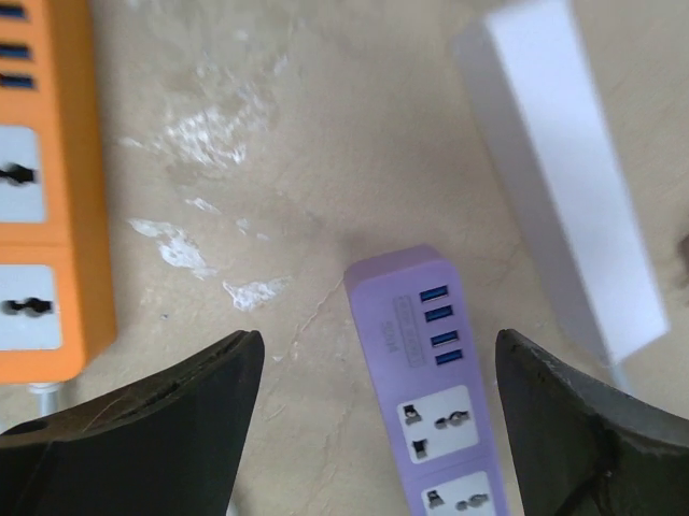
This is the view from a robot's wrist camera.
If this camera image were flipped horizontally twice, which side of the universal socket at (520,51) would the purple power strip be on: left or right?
Left
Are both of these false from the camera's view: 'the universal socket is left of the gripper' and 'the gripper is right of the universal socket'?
Yes
